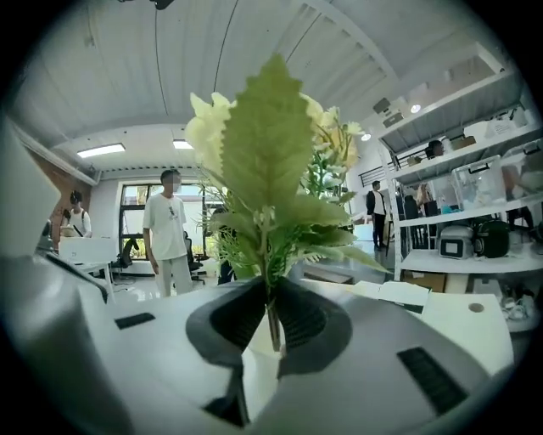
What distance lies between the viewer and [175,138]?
185.9 centimetres

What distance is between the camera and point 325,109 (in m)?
1.596

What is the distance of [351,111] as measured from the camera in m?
1.469

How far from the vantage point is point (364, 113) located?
1.323 metres

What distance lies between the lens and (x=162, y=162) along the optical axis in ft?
8.290

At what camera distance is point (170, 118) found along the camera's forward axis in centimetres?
134.6

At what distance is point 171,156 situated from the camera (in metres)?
2.397

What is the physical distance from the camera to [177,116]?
1.392 metres
